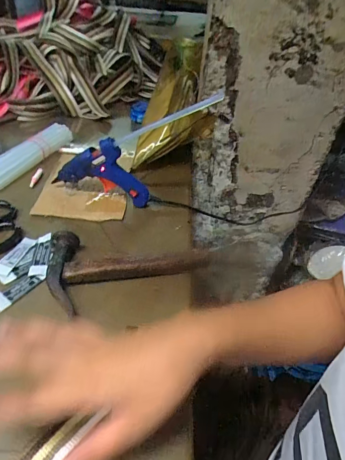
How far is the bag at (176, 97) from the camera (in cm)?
66.3
